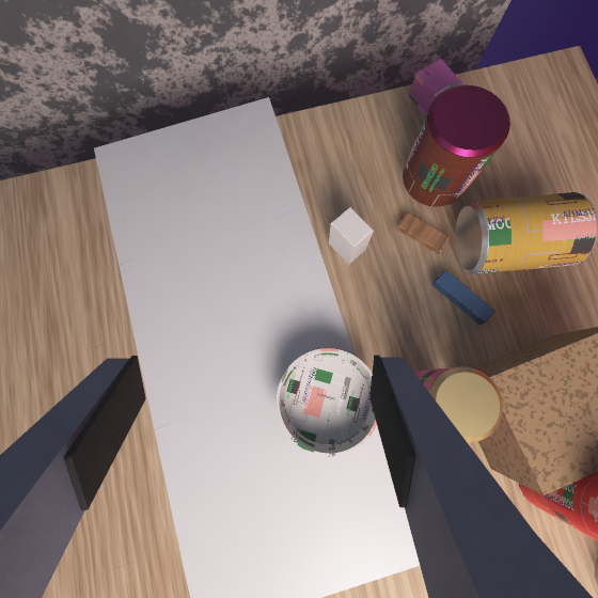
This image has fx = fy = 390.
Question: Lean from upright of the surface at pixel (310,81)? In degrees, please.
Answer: 0°.

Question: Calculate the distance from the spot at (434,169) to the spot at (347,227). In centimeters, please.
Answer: 10.2 centimeters.

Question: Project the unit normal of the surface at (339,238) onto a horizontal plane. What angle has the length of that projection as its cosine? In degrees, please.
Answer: 1°.

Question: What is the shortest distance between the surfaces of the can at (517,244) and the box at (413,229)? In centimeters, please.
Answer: 0.6 centimeters.

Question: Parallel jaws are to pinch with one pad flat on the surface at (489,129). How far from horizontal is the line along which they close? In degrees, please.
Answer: 90°.

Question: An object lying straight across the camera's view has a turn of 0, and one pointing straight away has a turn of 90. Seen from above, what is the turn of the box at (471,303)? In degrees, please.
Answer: 43°.

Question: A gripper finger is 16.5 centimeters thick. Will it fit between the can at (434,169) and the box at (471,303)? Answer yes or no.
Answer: No.

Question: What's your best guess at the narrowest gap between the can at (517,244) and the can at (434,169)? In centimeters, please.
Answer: 1.7 centimeters.

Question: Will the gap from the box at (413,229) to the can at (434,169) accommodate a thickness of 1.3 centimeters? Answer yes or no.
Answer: Yes.

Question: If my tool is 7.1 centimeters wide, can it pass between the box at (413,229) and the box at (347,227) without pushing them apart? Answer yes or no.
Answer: No.

